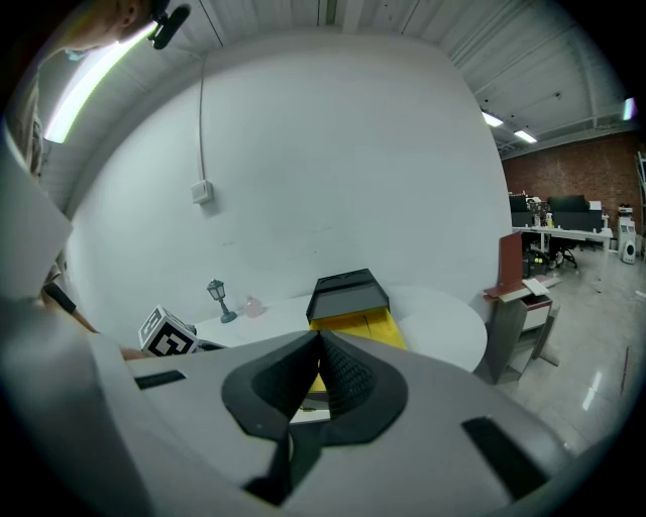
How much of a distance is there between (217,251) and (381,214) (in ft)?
2.549

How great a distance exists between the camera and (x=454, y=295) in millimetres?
762

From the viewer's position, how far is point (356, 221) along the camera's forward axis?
2.147 feet

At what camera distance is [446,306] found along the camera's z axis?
338 millimetres

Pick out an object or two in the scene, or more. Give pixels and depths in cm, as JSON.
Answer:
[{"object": "box", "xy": [347, 288], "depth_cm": 49.8}]

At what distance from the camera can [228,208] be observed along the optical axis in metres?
0.602

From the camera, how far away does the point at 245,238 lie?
2.062 ft

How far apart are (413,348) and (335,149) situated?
0.762 m

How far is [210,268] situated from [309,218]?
1.744 feet

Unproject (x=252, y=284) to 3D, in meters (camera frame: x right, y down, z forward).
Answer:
(-0.333, 0.128, 0.659)

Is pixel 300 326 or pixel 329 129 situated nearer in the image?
pixel 300 326

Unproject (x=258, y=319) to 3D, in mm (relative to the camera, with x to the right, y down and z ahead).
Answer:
(-257, 245, 541)

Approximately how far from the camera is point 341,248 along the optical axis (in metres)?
0.667

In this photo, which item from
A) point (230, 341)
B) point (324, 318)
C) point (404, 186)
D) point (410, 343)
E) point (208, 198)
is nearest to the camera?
point (410, 343)

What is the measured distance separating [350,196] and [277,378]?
26.53 inches

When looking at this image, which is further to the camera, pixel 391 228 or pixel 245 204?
pixel 391 228

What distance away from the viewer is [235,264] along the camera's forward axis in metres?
0.640

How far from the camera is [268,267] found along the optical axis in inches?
25.75
